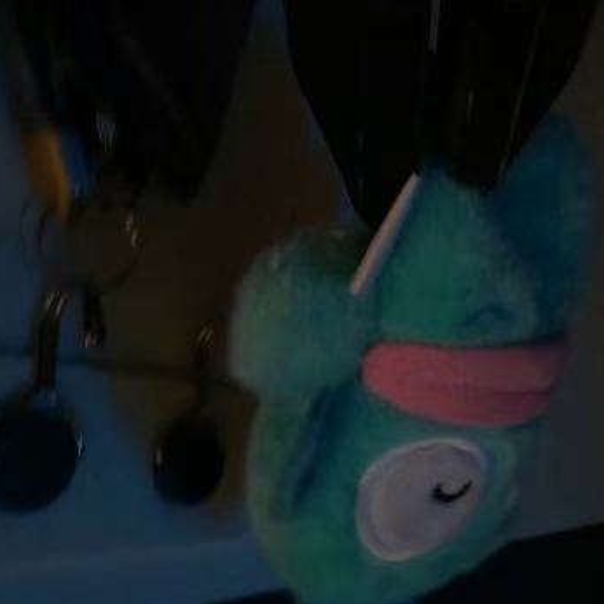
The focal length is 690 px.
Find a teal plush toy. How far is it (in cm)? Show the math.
Location: (402, 388)
Edges: (230, 336), (546, 404)
Span in pixels = √((546 - 230)² + (404 - 336)²) = 323 px
Real span ≈ 5.3 cm
Distance = focal length · real span / span in pixels = 690 · 5.3 / 323 = 11.3 cm
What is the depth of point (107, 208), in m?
0.163
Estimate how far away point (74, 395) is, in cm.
15.9
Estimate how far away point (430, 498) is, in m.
0.120
